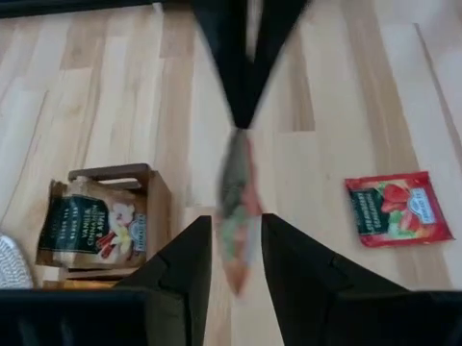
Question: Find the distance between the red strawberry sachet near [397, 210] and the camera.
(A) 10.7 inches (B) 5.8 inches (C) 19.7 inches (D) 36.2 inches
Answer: (A) 10.7 inches

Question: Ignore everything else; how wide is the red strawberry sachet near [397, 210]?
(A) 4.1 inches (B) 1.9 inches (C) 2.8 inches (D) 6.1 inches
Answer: (C) 2.8 inches

